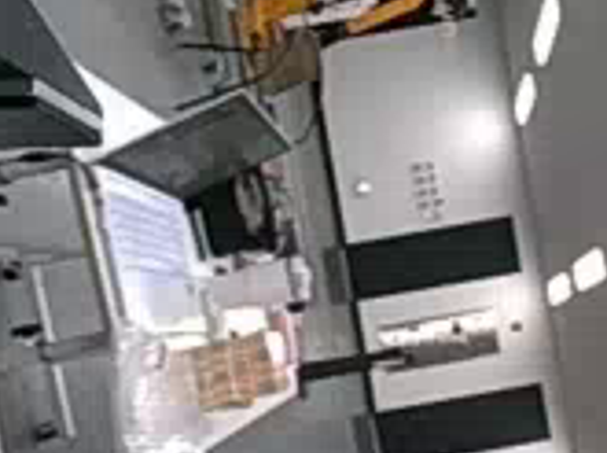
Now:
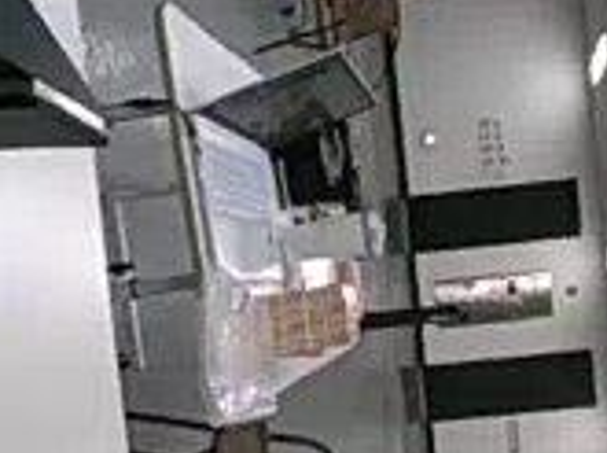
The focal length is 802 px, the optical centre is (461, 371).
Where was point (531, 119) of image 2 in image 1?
[462, 161]
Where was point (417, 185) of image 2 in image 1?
[355, 234]
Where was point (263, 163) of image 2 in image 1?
[176, 214]
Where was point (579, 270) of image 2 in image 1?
[522, 306]
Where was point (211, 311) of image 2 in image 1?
[125, 367]
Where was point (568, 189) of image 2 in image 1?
[504, 227]
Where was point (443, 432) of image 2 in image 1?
out of view
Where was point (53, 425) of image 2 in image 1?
out of view
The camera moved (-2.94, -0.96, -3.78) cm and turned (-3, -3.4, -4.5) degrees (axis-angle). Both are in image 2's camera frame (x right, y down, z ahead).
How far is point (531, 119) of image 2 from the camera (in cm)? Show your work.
Match in image 1: (462, 161)
Lens distortion: small
Corrected for the turn = (462, 161) rotated by (3, 3.4, 4.5) degrees = (528, 118)
Shift in x = 528 − 531 = -3 px, too small to triangulate
Estimated depth ≈ 995.0 cm
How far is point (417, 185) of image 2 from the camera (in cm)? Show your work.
Match in image 1: (355, 234)
Lens distortion: small
Corrected for the turn = (355, 234) rotated by (3, 3.4, 4.5) degrees = (415, 185)
Shift in x = 415 − 417 = -2 px, too small to triangulate
Estimated depth ≈ 1021.7 cm
